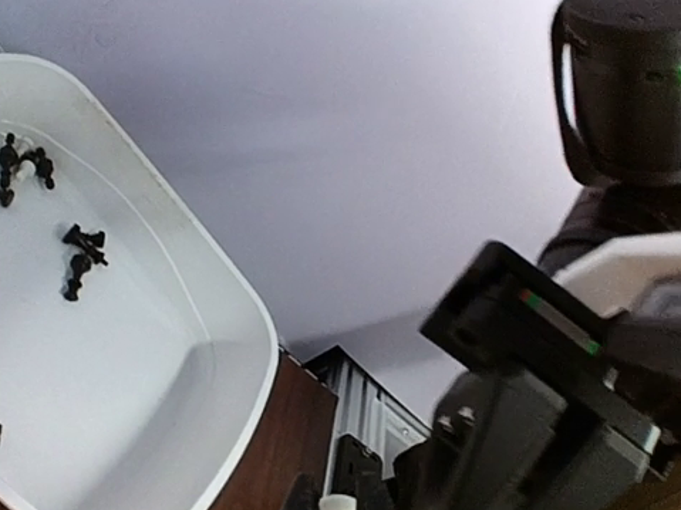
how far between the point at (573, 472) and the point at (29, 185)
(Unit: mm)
I'd say 434 mm.

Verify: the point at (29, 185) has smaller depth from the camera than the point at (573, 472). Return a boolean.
false

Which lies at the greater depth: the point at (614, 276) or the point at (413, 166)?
I'd go with the point at (413, 166).

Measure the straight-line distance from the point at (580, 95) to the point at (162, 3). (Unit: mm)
Around 414 mm, point to point.

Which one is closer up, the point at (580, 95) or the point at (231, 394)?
The point at (580, 95), by the look of it.

